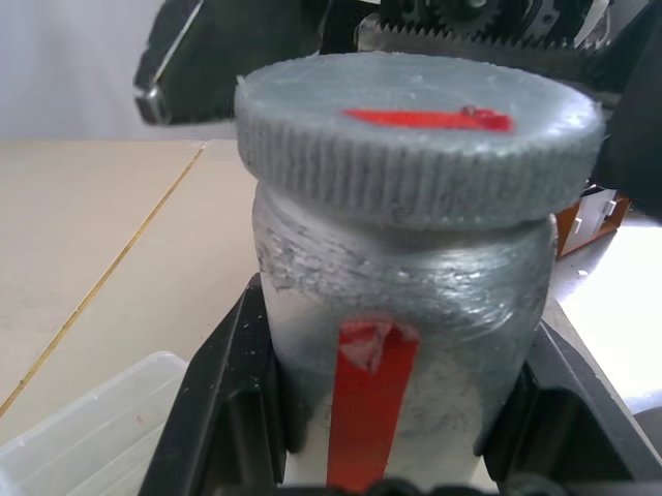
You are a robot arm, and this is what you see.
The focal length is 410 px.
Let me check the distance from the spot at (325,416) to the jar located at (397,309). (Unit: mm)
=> 23 mm.
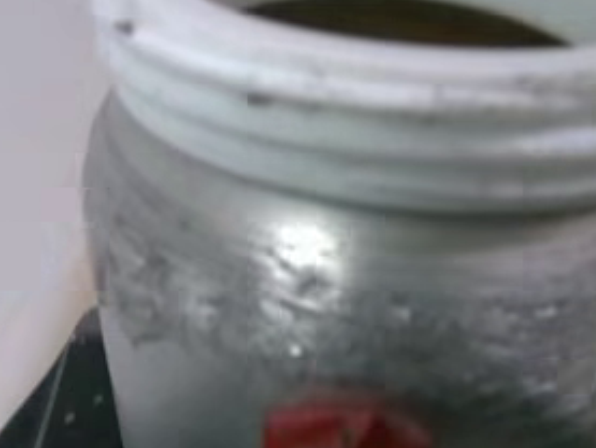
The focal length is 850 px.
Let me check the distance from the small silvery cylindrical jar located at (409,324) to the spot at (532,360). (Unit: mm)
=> 8 mm.
